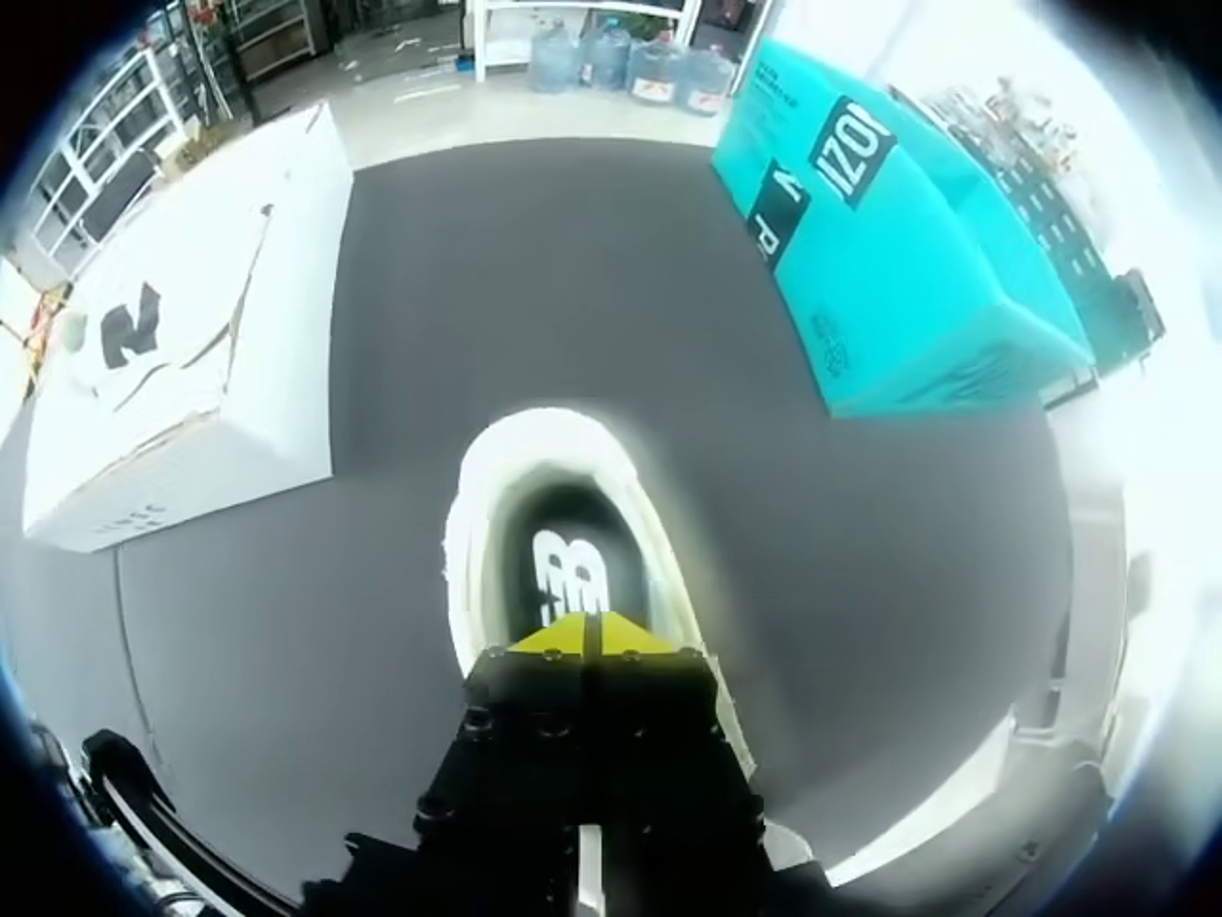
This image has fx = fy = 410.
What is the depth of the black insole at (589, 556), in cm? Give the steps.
Physical span ≈ 5.1 cm
Edges: (507, 566), (638, 551)
Span in pixels = sqrt((638 - 507)^2 + (566 - 551)^2) = 132 px
Distance from the camera = focal length * physical span / span in pixels = 410 * 5.1 / 132 = 15.8 cm
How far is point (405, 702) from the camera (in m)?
0.174
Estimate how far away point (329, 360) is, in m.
0.212
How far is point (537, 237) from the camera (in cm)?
25.2
